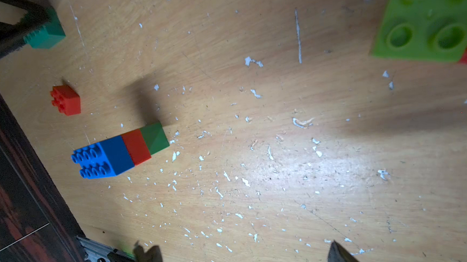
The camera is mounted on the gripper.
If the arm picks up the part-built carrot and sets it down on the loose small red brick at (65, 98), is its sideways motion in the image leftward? yes
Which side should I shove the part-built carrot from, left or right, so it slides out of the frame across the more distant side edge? right
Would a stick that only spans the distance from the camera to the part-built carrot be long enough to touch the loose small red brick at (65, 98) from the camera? no
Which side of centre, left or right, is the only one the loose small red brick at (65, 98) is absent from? right
